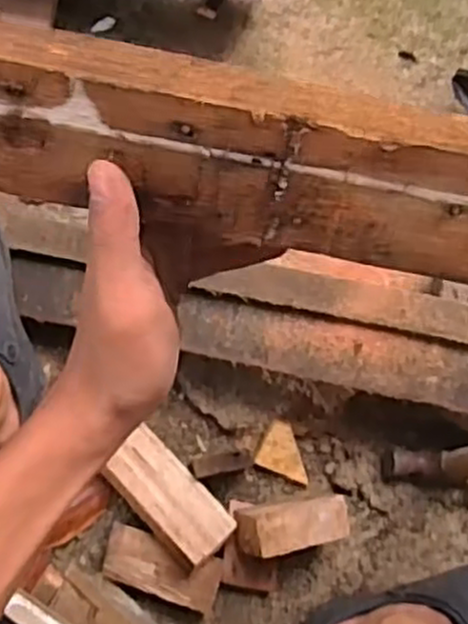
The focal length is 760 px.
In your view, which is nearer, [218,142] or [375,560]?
[218,142]

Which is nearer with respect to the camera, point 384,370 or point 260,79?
point 260,79

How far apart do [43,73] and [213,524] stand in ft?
1.870

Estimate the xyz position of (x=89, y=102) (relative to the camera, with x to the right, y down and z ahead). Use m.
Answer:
(-0.054, -0.078, 0.276)

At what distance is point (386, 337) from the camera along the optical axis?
0.737 metres

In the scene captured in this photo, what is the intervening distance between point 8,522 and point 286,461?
521 millimetres

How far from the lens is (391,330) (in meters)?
0.736

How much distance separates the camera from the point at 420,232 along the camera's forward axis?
0.310m

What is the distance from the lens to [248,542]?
29.40 inches

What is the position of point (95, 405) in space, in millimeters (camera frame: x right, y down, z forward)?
(-59, 40, 324)

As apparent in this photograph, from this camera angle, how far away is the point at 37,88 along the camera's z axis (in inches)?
10.75

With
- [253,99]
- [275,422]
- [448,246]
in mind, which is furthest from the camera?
[275,422]

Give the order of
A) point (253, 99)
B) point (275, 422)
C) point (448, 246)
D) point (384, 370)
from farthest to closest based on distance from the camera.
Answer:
point (275, 422) → point (384, 370) → point (448, 246) → point (253, 99)

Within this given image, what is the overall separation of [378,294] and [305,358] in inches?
3.64

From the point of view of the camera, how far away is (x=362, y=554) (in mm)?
816

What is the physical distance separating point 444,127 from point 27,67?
0.536 ft

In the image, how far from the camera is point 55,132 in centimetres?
28.4

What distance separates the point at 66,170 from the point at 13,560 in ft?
0.557

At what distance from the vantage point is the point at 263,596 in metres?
0.806

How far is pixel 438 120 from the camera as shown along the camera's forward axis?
307 mm

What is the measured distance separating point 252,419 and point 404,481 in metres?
0.171

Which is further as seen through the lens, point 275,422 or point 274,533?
point 275,422

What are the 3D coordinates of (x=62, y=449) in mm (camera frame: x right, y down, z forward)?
(-73, 58, 324)
